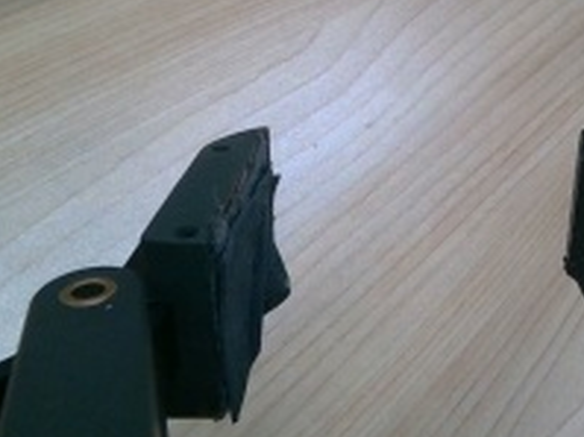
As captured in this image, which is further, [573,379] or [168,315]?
[573,379]

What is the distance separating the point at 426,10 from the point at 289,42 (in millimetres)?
54

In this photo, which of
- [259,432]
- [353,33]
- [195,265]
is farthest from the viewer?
[353,33]

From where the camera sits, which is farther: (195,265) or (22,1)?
(22,1)

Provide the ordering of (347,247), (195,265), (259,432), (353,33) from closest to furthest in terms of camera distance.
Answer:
(195,265) < (259,432) < (347,247) < (353,33)

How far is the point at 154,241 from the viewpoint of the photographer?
7.4cm

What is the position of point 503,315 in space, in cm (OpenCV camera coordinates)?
(6.2, 2.8, 18.2)

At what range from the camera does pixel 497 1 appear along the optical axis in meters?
0.225

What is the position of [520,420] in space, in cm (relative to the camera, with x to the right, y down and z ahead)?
(6.3, 5.5, 17.3)

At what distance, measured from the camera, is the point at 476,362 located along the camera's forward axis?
6.92 inches

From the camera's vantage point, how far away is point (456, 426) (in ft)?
0.552

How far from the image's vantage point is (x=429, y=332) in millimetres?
176

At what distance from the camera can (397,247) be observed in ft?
0.598

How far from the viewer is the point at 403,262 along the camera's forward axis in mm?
181

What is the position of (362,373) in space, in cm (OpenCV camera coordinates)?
(1.9, 4.0, 16.8)

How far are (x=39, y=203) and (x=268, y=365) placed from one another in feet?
0.227

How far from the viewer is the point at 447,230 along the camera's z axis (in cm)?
18.8

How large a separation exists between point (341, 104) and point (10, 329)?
4.22 inches

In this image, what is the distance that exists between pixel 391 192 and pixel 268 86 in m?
0.049

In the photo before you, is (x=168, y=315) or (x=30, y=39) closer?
(x=168, y=315)

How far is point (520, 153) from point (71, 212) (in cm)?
13.7

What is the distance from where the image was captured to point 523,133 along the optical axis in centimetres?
20.7
